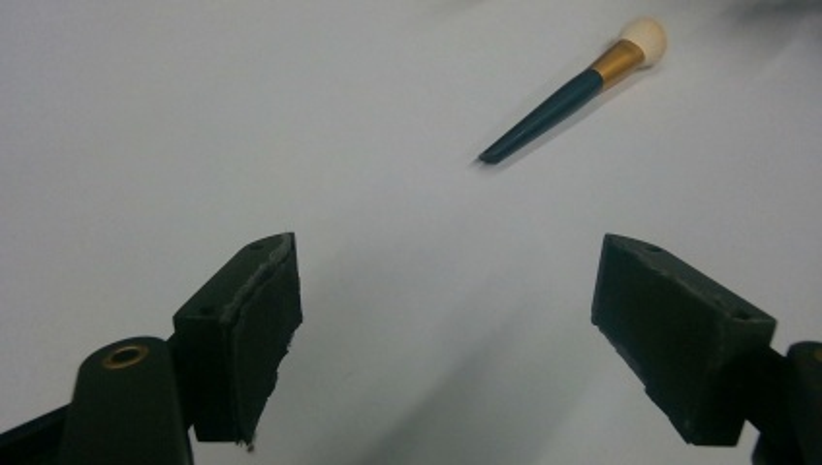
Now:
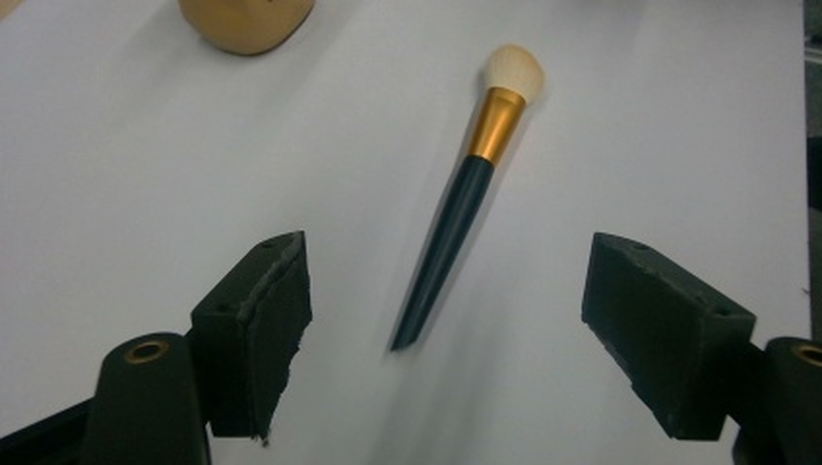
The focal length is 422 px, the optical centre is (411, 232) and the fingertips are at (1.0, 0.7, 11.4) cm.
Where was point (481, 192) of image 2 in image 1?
[584, 99]
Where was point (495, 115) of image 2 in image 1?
[619, 53]
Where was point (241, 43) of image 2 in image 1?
out of view
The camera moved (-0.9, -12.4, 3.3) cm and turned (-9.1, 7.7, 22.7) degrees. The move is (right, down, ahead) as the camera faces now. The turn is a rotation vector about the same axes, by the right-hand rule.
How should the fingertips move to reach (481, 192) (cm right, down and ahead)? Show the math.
Match in image 1: (584, 99)
Lens distortion: small
Corrected for the turn = (584, 99) rotated by (9.1, -7.7, -22.7) degrees = (453, -20)
Parallax in y = -20 − 192 = -212 px
Pixels from centre = -20 − 232 = -252 px
Depth = (focal length × move down − pixels from centre × move ahead) ÷ parallax = (422 × (-12.4) − (-252) × 3.3) ÷ (-212) = (-5232.8 − (-831.6)) ÷ (-212) = -4401.2 ÷ (-212) = 20.8 cm
Right of the camera = (x − centre x) × depth ÷ focal length = (481 − 411) × 20.8 ÷ 422 = 3.5 cm
Down from the camera = (y − centre y) × depth ÷ focal length = (192 − 232) × 20.8 ÷ 422 = -2.0 cm
Offset = (right, down, depth) − fingertips = (3.5, -2.0, 20.8) − (1.0, 0.7, 11.4) = (2.5, -2.7, 9.4) cm
Between the fingers? no
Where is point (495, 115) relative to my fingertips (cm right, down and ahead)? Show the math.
Match in image 1: (619, 53)
Lens distortion: small
Corrected for the turn = (619, 53) rotated by (9.1, -7.7, -22.7) degrees = (469, -82)
Parallax in y = -82 − 115 = -197 px
Pixels from centre = -82 − 232 = -314 px
Depth = (focal length × move down − pixels from centre × move ahead) ÷ parallax = (422 × (-12.4) − (-314) × 3.3) ÷ (-197) = (-5232.8 − (-1036.2)) ÷ (-197) = -4196.6 ÷ (-197) = 21.3 cm
Right of the camera = (x − centre x) × depth ÷ focal length = (495 − 411) × 21.3 ÷ 422 = 4.2 cm
Down from the camera = (y − centre y) × depth ÷ focal length = (115 − 232) × 21.3 ÷ 422 = -5.9 cm
Offset = (right, down, depth) − fingertips = (4.2, -5.9, 21.3) − (1.0, 0.7, 11.4) = (3.2, -6.6, 9.9) cm
Between the fingers? no
